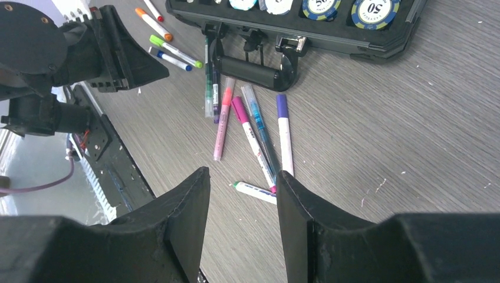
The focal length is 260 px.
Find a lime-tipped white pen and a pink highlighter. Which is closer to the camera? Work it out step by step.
Lime-tipped white pen: at (155, 39), depth ~ 45.3 cm
Pink highlighter: at (230, 81), depth ~ 36.4 cm
Compare the depths: 36.4 < 45.3
Closer to the camera: pink highlighter
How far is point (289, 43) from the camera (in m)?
0.281
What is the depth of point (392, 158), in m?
0.260
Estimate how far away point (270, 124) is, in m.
0.335
